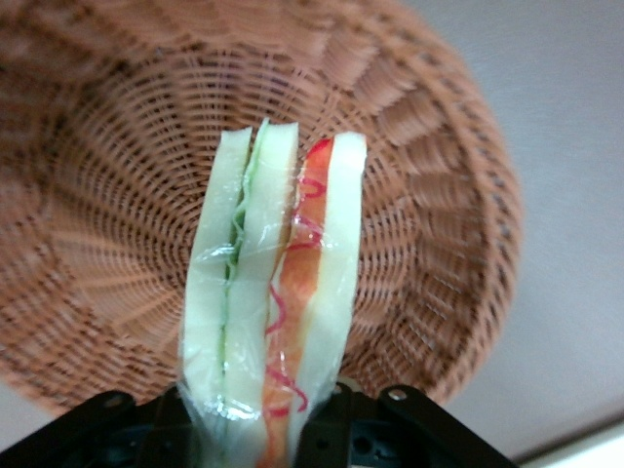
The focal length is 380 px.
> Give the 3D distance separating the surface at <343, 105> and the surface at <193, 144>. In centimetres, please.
About 7.8 centimetres.
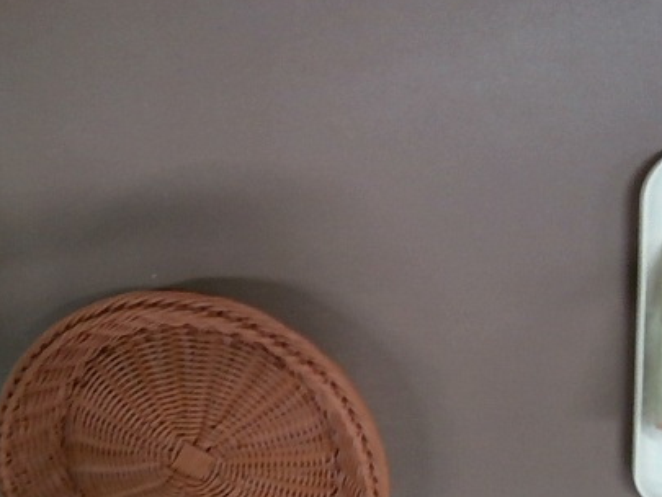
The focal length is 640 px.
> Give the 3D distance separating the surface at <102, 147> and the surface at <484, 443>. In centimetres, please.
About 35.3 centimetres.
